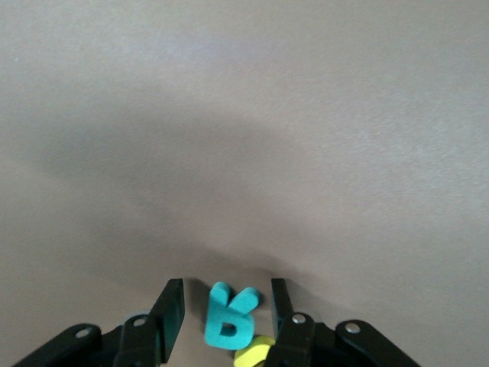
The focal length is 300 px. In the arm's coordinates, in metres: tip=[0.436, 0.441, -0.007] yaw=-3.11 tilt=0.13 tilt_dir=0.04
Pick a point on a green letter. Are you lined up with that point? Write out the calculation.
Green letter: pixel (228, 319)
Spot straight below the gripper: (226, 292)
Gap right in the image ≈ 0.003 m
Gap up in the image ≈ -0.010 m
Image right, in the arm's axes = (cos(yaw), sin(yaw)) = (cos(-3.11), sin(-3.11)) = (-1.000, -0.032)
Image up, in the arm's axes = (-sin(yaw), cos(yaw)) = (0.032, -1.000)
Move = gap right × image right + gap up × image up = 0.003 × (-1.000, -0.032) + (-0.010) × (0.032, -1.000) = (-0.003, 0.010) m
Goal = tip + move = (0.436, 0.441) + (-0.003, 0.010) = (0.433, 0.451) m
Distance to move = √((-0.003)² + 0.010²) = 0.010 m
Lined up (within 0.02 m)? 0.010 < 0.02, so yes
